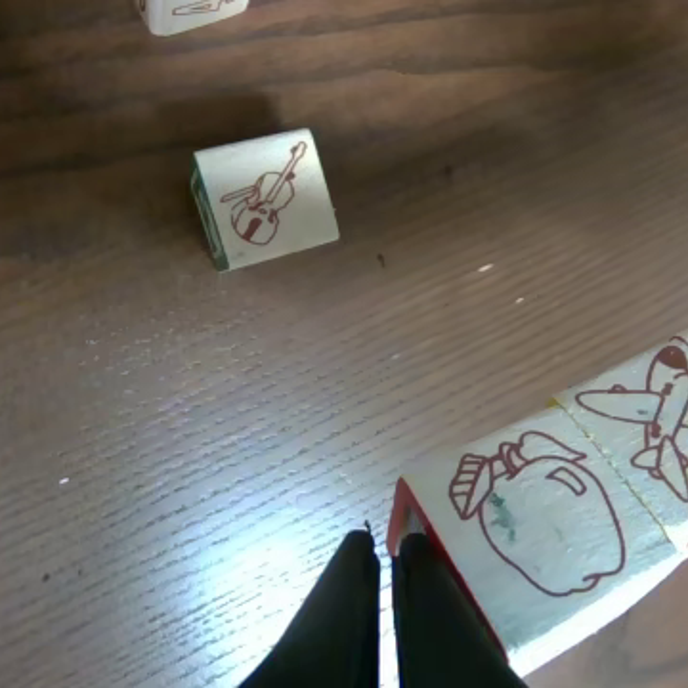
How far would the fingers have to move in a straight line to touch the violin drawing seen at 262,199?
9.8 centimetres

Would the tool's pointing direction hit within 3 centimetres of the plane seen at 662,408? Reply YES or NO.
NO

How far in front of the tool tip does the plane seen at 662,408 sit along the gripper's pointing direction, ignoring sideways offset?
1.7 centimetres

